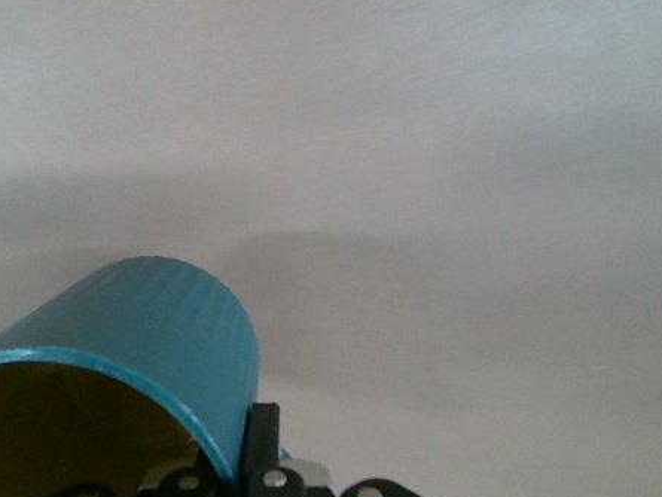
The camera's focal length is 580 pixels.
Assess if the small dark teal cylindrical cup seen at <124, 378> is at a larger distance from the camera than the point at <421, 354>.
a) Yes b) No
b
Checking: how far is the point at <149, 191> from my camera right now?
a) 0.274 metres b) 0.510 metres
a
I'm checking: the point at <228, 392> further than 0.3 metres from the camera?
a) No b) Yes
a
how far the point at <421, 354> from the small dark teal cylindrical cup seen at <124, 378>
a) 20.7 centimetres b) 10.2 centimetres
a
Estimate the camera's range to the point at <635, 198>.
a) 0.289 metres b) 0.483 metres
a
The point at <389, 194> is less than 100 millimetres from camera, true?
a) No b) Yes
a
